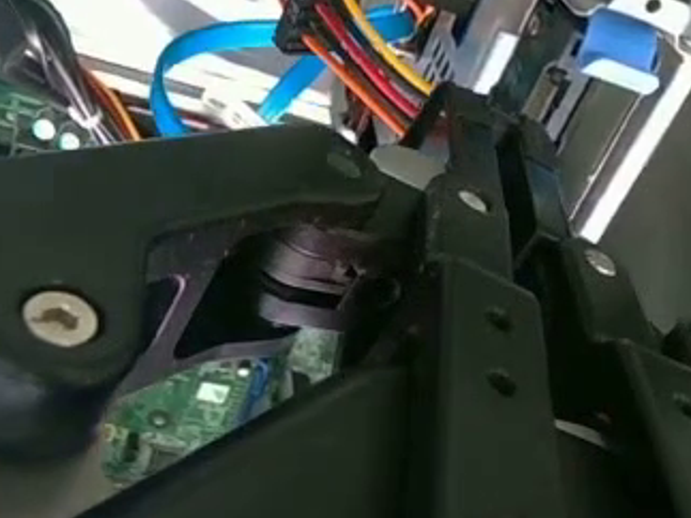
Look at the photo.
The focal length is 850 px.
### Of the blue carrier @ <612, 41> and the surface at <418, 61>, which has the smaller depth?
The closer one is the blue carrier @ <612, 41>.

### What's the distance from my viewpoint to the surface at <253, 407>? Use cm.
Roughly 40.8 cm from the viewpoint.

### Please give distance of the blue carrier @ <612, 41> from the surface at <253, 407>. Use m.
Best guess: 0.284 m.

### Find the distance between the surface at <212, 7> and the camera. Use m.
Looks like 0.317 m.

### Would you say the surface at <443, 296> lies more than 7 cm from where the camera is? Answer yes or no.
yes

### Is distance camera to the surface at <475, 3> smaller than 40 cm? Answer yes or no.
yes

